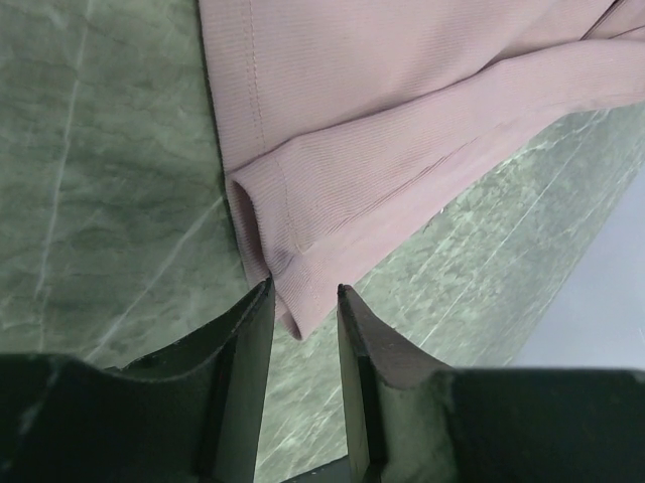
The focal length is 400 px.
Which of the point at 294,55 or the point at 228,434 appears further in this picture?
the point at 294,55

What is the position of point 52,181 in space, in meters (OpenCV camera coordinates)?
(-0.079, -0.018, 0.115)

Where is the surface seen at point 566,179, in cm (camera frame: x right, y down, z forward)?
(27.5, -7.2, 43.7)

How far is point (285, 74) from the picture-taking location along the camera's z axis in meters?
0.148

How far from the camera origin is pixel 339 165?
0.180 meters

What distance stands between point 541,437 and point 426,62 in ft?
0.628

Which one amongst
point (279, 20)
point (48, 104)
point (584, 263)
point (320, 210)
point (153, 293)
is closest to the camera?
point (48, 104)

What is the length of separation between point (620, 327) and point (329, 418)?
2.069 ft

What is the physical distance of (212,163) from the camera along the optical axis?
146 millimetres

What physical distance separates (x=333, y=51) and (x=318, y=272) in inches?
4.07

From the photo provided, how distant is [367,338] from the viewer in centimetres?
9.2

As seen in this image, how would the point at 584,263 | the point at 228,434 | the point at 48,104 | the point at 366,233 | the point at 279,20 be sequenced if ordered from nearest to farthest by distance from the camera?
the point at 228,434
the point at 48,104
the point at 279,20
the point at 366,233
the point at 584,263

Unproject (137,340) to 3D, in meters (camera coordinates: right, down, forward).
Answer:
(-0.076, 0.040, 0.162)

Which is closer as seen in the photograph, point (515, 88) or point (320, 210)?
point (320, 210)

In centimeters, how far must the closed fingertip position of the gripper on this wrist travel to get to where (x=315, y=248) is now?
4.7

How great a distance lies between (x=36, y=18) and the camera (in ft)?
0.315

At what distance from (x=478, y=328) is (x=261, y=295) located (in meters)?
0.424

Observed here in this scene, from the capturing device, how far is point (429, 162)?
218mm

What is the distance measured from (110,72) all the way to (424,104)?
139 millimetres

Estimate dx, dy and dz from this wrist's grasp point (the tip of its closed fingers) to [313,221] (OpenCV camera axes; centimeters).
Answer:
(0.3, -2.8, 3.4)

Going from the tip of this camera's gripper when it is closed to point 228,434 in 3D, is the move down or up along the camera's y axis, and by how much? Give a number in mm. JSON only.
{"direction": "down", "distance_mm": 19}

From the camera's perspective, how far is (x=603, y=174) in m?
0.532

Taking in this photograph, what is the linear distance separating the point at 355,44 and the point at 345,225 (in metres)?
0.082

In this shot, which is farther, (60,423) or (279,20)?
(279,20)

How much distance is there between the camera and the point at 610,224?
71.3cm

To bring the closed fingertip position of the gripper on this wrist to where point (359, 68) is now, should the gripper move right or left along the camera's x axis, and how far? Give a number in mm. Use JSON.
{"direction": "right", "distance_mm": 22}

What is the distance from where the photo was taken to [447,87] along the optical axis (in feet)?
0.652
